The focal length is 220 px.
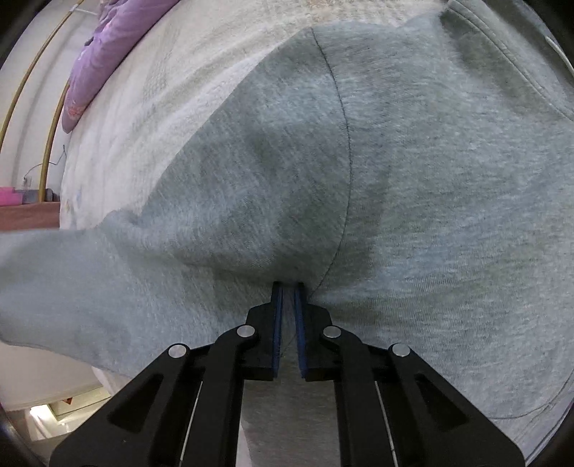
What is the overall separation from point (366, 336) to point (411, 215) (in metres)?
0.053

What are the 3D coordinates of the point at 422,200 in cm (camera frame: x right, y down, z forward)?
(5.0, -1.2, 7.0)

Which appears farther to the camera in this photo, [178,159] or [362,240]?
[178,159]

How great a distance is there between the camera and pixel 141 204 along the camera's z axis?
15.9cm

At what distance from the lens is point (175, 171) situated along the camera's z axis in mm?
131

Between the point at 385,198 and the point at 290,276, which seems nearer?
the point at 385,198

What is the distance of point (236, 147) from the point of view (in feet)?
0.349

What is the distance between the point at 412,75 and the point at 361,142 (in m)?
0.045

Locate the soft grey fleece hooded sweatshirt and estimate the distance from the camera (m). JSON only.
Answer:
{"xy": [412, 187], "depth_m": 0.072}

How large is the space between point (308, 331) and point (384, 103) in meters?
0.098

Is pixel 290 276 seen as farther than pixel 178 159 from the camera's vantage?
No

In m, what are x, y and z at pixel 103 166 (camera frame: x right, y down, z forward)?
(-0.266, -0.095, 0.224)

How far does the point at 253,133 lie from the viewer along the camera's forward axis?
10.1cm

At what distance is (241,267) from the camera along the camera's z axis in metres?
0.107

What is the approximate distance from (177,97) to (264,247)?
153 millimetres

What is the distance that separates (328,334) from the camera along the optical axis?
7.3 centimetres

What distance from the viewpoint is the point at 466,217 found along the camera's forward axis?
0.206 feet

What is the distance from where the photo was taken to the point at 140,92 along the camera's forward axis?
0.182 metres
